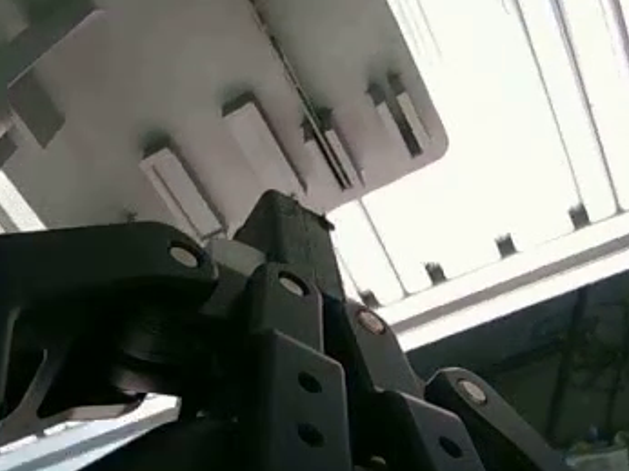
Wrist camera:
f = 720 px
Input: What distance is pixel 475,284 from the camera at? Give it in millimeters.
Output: 414
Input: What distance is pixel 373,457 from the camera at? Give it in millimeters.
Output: 103
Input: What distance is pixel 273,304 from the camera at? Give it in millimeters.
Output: 114
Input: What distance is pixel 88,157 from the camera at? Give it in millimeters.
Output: 358
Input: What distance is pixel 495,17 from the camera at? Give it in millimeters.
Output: 344
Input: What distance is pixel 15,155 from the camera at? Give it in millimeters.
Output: 356
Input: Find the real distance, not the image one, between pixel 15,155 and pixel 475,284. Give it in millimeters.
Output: 258
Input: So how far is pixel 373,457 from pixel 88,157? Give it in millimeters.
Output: 292
